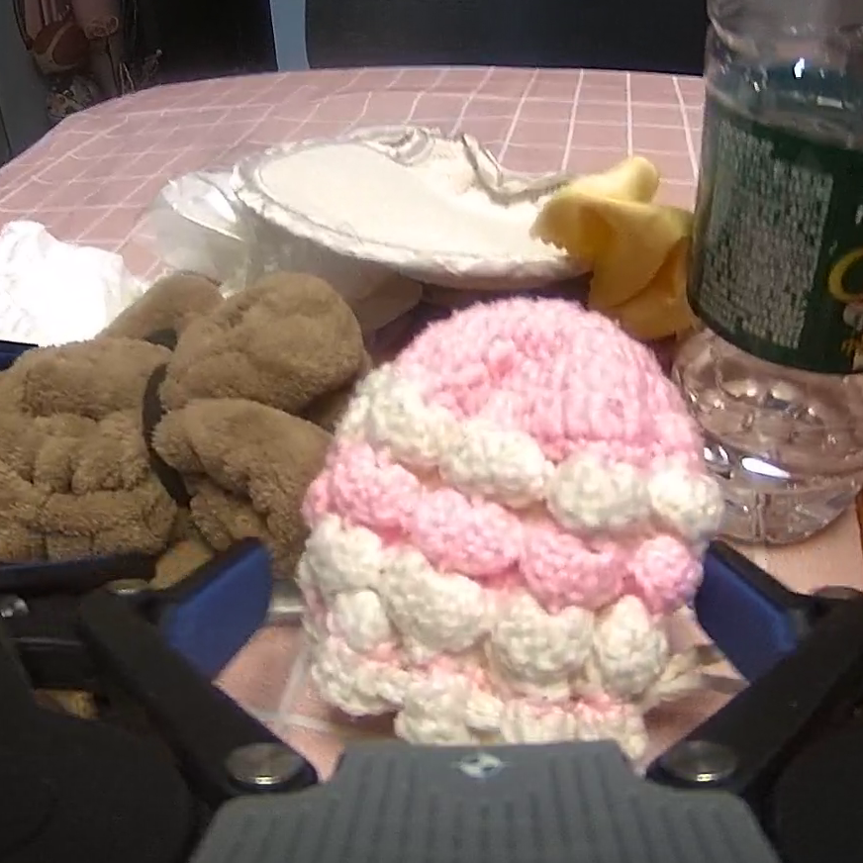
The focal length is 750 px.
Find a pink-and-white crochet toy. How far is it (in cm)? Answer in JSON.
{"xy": [515, 507], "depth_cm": 12.8}
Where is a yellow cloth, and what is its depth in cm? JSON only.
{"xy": [608, 221], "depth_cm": 18.4}
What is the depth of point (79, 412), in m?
0.17
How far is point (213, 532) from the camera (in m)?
0.17
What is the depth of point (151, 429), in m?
0.17
